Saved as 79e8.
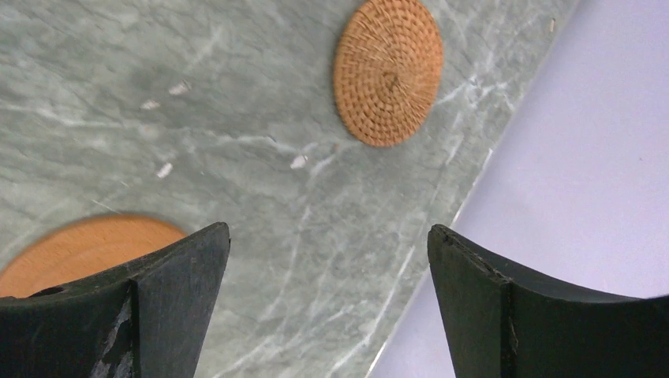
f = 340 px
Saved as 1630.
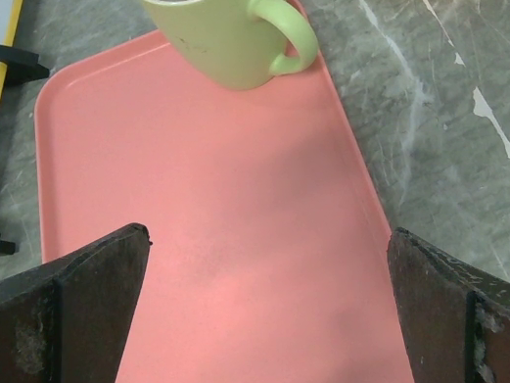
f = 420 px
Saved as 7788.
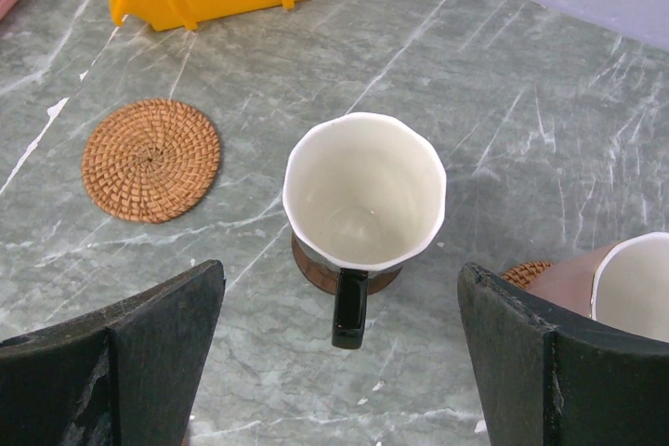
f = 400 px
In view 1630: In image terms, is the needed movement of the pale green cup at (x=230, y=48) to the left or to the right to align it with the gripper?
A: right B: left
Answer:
A: right
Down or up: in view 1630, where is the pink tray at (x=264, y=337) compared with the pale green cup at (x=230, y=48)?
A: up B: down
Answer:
B: down
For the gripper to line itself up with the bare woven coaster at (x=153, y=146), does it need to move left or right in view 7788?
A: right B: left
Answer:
B: left
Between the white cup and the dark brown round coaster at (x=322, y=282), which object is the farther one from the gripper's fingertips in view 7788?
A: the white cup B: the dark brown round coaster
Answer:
B: the dark brown round coaster
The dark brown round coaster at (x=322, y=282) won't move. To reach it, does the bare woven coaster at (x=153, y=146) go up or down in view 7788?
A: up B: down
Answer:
B: down
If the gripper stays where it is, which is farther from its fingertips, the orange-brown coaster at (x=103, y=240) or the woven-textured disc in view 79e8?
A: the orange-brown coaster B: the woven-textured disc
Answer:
B: the woven-textured disc
